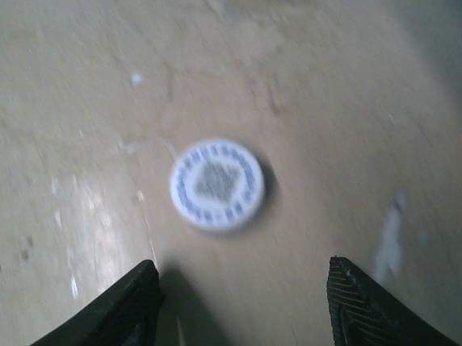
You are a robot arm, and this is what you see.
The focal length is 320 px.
What's the range from the camera to the white cap in inches? Round it.
Answer:
about 4 inches
Looking at the wrist feed, should the fingers be moved up or down to point at the white cap?
Answer:
up
